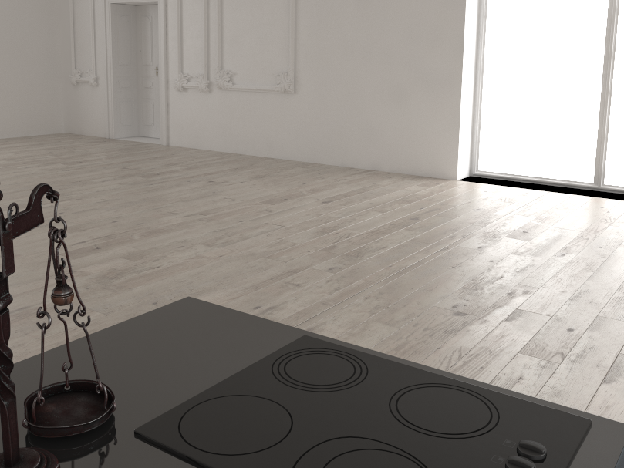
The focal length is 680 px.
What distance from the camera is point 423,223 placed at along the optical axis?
6.43 m

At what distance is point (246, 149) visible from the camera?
10579 mm

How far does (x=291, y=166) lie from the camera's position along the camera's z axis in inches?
375

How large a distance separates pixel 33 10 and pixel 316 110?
6.16 meters

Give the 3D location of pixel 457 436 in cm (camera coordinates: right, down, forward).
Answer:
(25, 34, 119)

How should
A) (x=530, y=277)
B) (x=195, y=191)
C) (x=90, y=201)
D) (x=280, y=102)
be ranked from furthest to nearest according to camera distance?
(x=280, y=102)
(x=195, y=191)
(x=90, y=201)
(x=530, y=277)

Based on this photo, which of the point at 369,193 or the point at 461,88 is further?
the point at 461,88

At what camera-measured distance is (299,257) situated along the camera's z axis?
208 inches

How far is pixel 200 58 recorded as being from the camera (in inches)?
424

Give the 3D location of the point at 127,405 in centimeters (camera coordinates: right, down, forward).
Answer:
(-34, 31, 128)

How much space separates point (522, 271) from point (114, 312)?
2869 mm

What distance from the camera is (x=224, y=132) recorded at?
35.4 ft

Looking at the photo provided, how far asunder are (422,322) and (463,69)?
5149 mm

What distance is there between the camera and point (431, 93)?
28.3ft

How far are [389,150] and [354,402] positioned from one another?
26.4ft

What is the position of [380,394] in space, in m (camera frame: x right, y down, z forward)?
(0.13, 0.30, 1.33)

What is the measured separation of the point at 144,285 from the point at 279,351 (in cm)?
327

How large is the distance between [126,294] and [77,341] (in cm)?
296

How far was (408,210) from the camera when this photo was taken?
697 centimetres

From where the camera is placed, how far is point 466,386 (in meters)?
1.36

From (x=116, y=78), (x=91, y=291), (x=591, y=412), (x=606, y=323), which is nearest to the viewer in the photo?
(x=591, y=412)

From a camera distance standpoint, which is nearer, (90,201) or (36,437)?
(36,437)

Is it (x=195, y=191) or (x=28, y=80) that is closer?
(x=195, y=191)
